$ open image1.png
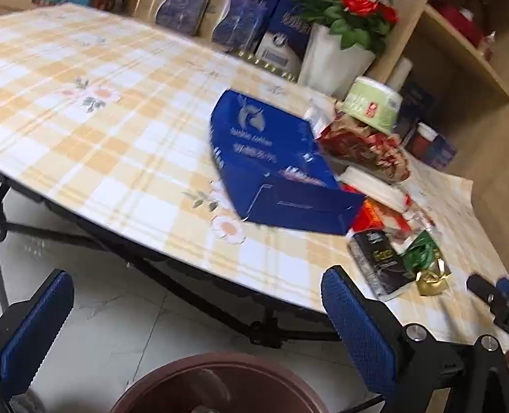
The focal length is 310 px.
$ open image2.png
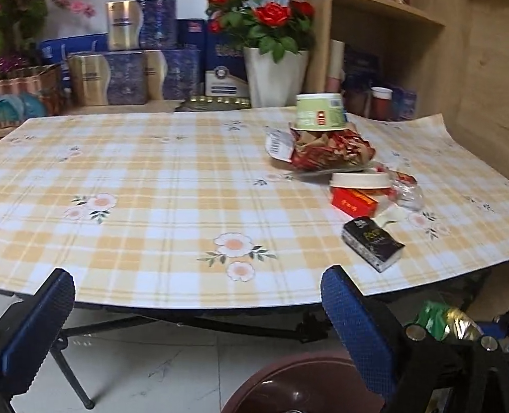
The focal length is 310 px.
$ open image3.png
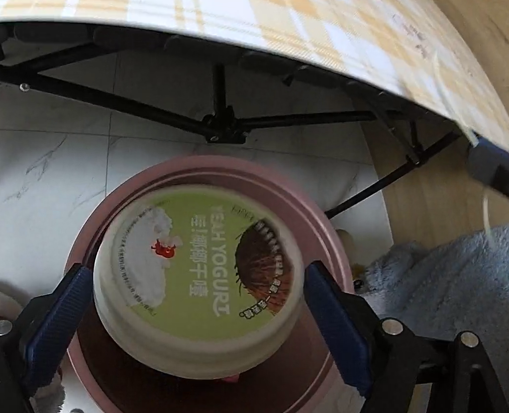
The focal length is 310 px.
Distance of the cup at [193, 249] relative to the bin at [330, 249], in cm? 21.4 centimetres.
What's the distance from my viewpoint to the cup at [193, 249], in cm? 11.5 centimetres.
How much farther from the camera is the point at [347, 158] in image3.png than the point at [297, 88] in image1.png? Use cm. 24.0 centimetres.
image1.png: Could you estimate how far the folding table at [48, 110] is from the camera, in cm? 21.1 centimetres.
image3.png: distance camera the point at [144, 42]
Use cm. 9.6 centimetres.
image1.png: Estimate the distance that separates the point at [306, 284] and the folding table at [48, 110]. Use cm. 25.4 centimetres.
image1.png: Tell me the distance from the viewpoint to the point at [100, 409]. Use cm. 43.3 centimetres.
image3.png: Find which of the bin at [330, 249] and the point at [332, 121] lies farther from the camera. The point at [332, 121].
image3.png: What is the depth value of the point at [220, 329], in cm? 9.6 centimetres.
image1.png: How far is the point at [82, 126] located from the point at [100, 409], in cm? 52.5 centimetres.
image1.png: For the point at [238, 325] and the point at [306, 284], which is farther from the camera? The point at [238, 325].
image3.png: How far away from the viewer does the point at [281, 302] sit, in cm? 10.9 centimetres.
